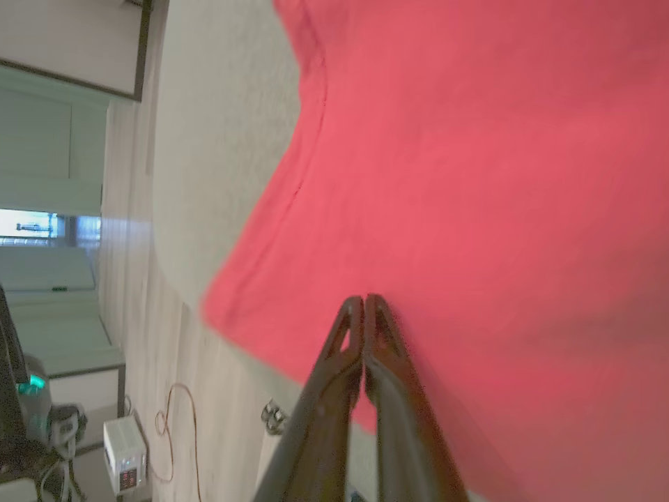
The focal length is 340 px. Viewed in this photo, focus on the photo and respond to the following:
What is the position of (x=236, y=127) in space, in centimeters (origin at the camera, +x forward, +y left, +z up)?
(26.4, 7.1, 9.0)

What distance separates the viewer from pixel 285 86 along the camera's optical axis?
0.675ft

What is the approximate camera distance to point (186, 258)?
39.4cm

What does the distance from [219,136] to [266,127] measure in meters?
0.09

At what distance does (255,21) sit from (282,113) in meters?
0.08

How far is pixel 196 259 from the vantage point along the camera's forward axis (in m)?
0.36

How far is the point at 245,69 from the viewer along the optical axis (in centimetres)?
24.9

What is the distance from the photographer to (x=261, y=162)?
23.2 cm

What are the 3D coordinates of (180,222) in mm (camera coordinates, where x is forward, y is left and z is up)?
(407, 175, 31)

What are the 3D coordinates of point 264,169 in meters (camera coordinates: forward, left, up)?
(0.228, 0.045, 0.052)

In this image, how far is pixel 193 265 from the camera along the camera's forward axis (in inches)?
14.69

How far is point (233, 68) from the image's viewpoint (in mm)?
268

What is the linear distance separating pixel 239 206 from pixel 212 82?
0.12 m

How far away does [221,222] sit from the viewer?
0.30m

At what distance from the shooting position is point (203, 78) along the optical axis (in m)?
0.32
